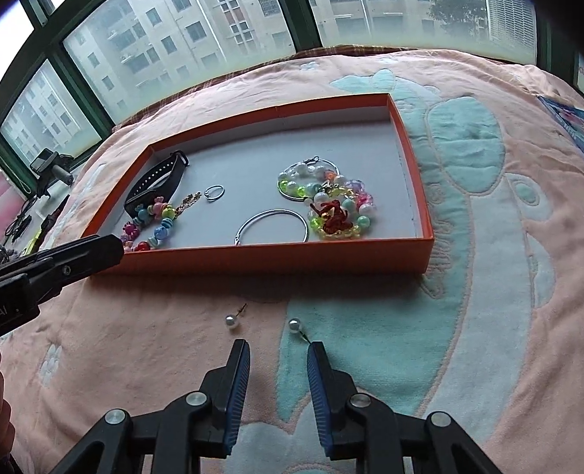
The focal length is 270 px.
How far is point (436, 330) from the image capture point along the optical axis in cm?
11.2

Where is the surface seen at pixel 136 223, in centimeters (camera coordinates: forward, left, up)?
(23.1, 14.8, 1.7)

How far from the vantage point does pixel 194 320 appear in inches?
5.94

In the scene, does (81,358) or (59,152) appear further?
(59,152)

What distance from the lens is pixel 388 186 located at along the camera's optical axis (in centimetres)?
18.2

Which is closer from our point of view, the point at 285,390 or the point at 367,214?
the point at 285,390

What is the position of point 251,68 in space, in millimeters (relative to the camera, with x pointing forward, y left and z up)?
(518, 83, 383)

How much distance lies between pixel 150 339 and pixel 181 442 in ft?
0.391

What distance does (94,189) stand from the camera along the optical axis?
38.2cm

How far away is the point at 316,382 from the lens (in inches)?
3.50

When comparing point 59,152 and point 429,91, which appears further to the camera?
point 59,152

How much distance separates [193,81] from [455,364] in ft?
2.367

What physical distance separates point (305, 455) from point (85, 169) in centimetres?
71.5

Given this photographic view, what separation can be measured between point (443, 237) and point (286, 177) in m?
0.125

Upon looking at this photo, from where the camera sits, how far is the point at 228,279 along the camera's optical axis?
6.45 inches

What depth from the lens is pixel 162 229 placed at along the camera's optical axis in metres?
0.203

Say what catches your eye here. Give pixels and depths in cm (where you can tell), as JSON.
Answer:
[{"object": "orange tray", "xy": [393, 255], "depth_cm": 12.4}, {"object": "silver hoop", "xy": [271, 225]}, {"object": "black watch band", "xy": [156, 177]}, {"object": "small ring", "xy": [214, 192]}, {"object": "pearl-and-bead bracelet", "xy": [328, 199]}, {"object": "candy-bead bracelet", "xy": [152, 225]}]

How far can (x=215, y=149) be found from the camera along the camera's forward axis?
0.295m
